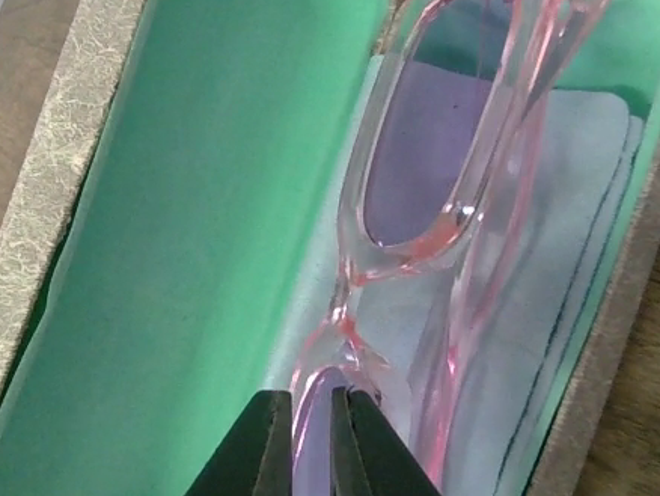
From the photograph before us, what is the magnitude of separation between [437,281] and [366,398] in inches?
1.63

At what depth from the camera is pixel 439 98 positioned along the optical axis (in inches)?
4.64

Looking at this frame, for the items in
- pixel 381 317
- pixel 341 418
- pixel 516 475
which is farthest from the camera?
pixel 381 317

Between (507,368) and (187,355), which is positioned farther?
(187,355)

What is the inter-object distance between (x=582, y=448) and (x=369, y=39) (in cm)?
9.6

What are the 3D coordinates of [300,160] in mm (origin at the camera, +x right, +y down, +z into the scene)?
(-7, -21, 140)

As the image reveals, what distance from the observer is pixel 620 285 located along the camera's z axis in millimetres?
100

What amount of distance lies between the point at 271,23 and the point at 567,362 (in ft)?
0.29

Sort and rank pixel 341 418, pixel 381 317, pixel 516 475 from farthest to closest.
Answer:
pixel 381 317, pixel 516 475, pixel 341 418

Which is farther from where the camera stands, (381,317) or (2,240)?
(381,317)

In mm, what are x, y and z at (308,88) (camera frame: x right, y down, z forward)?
(-5, -38, 137)

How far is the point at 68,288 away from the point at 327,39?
80 mm

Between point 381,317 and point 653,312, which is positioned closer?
point 653,312

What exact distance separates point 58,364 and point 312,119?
0.250 feet

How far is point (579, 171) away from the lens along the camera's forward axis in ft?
0.36

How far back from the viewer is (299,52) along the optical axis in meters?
0.13

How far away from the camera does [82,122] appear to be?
3.61 inches

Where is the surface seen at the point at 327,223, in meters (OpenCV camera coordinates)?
(-0.001, -0.006, 0.141)

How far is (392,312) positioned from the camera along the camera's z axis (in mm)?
129

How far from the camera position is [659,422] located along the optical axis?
103 mm

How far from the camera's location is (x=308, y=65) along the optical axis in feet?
0.44

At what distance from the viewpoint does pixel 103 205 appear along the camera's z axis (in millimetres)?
104

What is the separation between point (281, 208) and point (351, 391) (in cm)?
5.9
